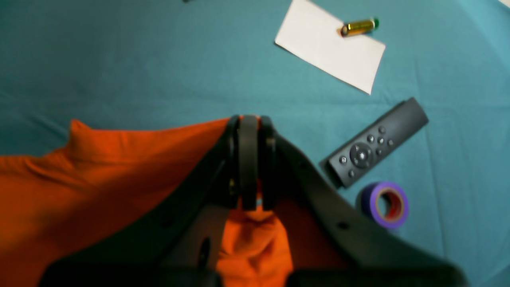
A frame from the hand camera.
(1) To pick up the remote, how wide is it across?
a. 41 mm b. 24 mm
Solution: a
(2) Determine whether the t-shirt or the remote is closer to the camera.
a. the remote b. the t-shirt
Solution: b
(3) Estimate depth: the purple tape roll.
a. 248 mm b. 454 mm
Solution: a
